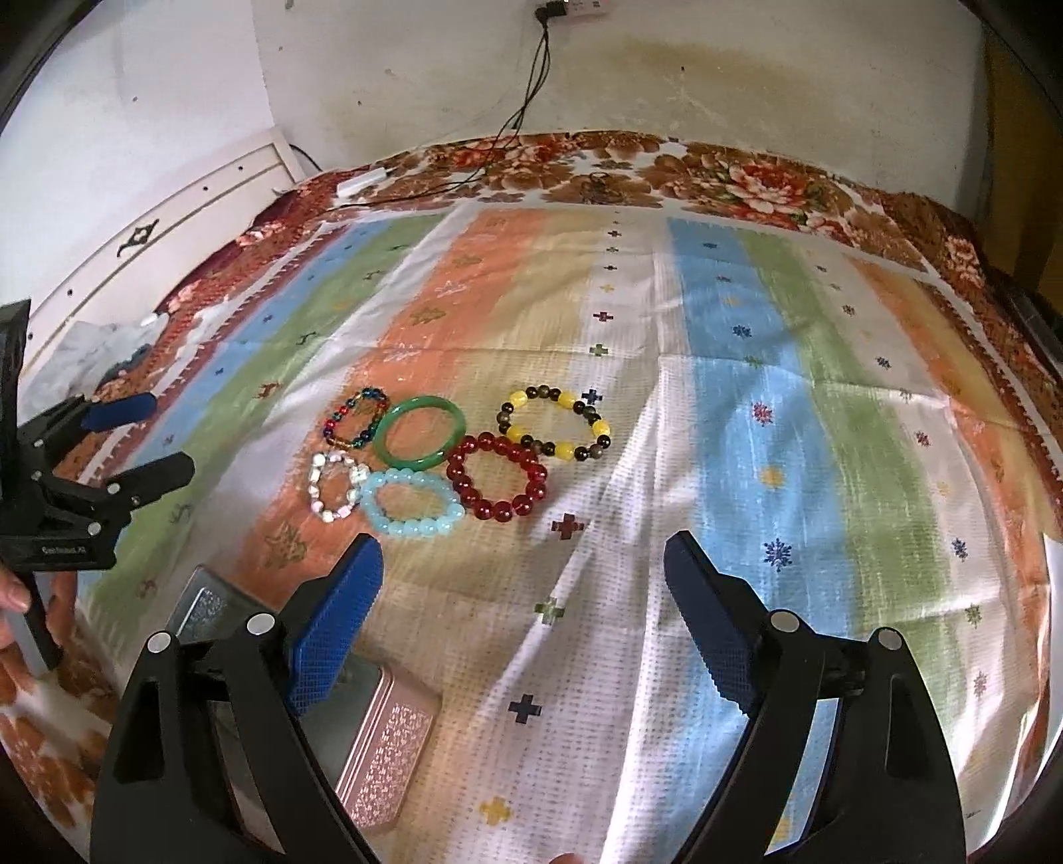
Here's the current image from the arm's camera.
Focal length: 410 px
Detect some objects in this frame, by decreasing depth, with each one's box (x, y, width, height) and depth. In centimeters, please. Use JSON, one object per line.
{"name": "multicolored bead bracelet", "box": [322, 387, 68, 63], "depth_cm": 31.1}
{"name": "green jade bangle", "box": [373, 395, 93, 76], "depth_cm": 28.8}
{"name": "multicolored bead bracelet", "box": [308, 450, 63, 74], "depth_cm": 28.1}
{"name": "multicolored bead bracelet", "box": [496, 385, 115, 76], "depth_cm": 27.7}
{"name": "light blue bead bracelet", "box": [361, 468, 104, 70], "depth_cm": 25.5}
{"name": "red bead bracelet", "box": [446, 431, 101, 92], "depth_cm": 25.2}
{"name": "pink jewelry box", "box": [167, 566, 274, 267], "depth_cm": 11.3}

